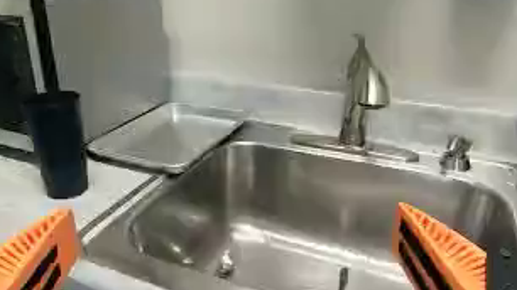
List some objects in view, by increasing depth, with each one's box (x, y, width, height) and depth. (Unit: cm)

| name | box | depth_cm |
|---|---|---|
| black cup | [24, 91, 64, 108] | 62.3 |
| metal faucet | [338, 34, 52, 114] | 65.5 |
| metal faucet | [439, 135, 34, 39] | 76.4 |
| metal tray | [88, 103, 155, 71] | 91.1 |

